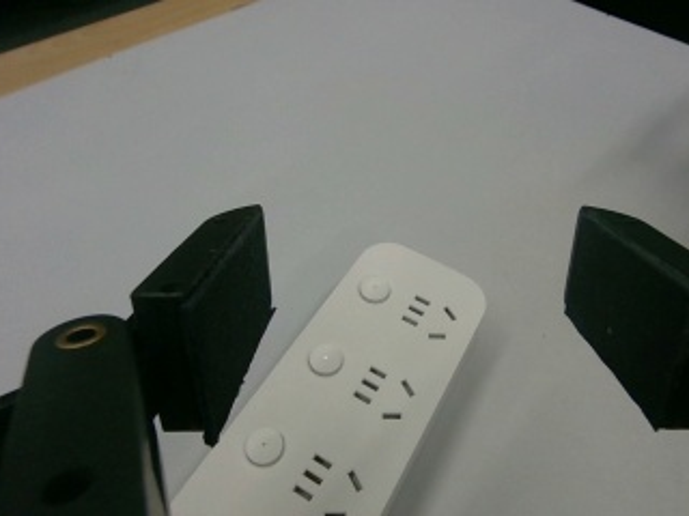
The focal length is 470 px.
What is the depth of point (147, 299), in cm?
7.2
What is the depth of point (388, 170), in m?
0.319
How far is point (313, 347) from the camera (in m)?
0.203
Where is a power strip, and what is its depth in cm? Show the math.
Location: (313, 454)
Endpoints: (278, 364), (409, 461)
Apparent span = √((409 - 278)² + (461 - 364)²) = 163 px
Actual span ≈ 6.7 cm
Depth = focal length · actual span / apparent span = 470 · 6.7 / 163 = 19.3 cm
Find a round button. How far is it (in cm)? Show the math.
Location: (265, 446)
Endpoints: (246, 447), (283, 447)
Apparent span = 283 - 246 = 37 px
Actual span ≈ 1.4 cm
Depth = focal length · actual span / apparent span = 470 · 1.4 / 37 = 17.8 cm
